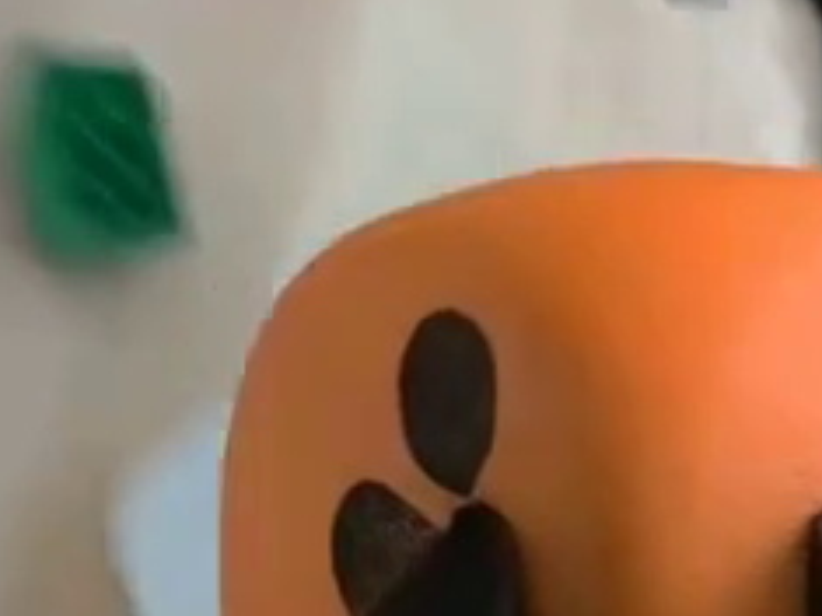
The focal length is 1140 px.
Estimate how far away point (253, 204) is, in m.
0.329
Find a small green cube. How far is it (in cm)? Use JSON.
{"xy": [106, 215], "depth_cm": 27.2}
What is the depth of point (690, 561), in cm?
9.4
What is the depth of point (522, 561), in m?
0.098
